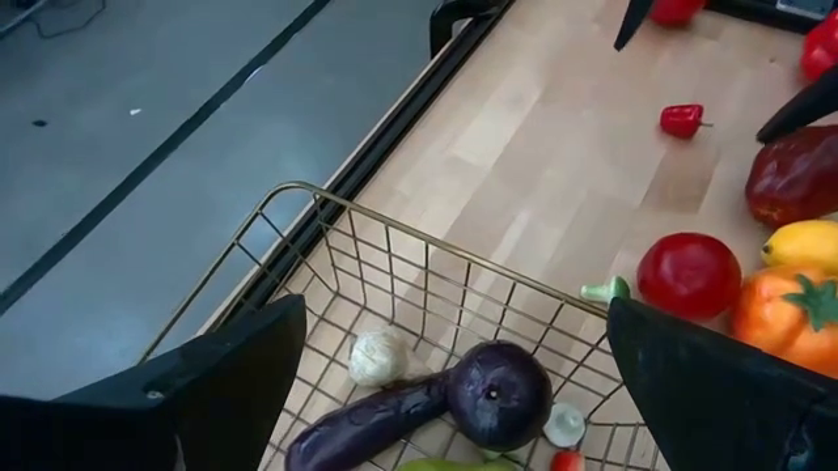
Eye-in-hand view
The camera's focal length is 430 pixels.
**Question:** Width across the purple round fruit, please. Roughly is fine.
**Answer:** approx. 7 cm

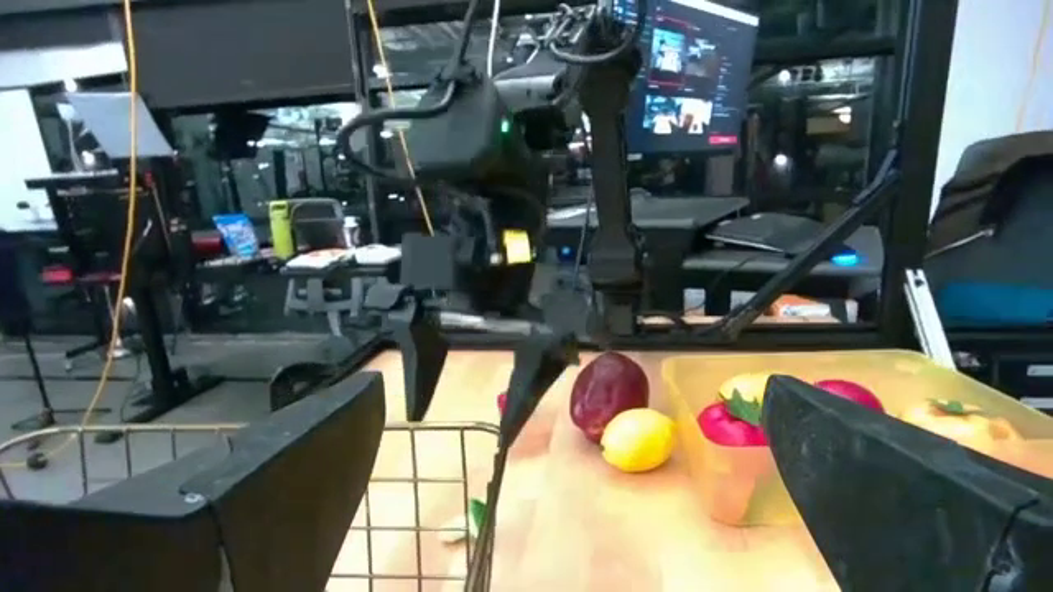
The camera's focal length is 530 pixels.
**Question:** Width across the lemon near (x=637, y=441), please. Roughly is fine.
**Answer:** approx. 6 cm

